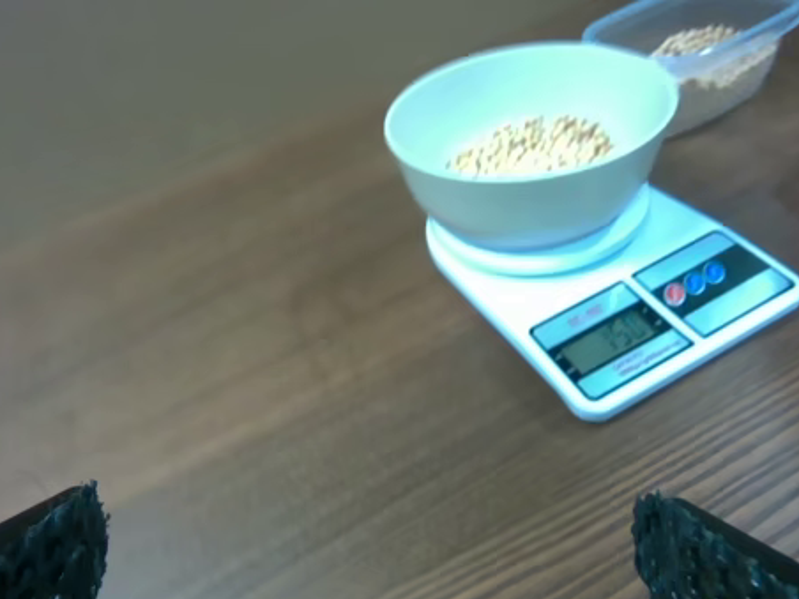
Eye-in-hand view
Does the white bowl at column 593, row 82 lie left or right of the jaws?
Right, no doubt.
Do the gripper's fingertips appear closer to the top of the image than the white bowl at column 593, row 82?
No.
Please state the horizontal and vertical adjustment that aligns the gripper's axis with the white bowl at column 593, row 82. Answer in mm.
The gripper should go 137 mm right and 47 mm up.
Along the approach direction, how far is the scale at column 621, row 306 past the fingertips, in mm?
The scale at column 621, row 306 is 220 mm ahead.
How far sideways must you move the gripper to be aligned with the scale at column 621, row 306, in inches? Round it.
About 5 in right, I think.
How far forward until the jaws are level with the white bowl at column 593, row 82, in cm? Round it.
About 34 cm.
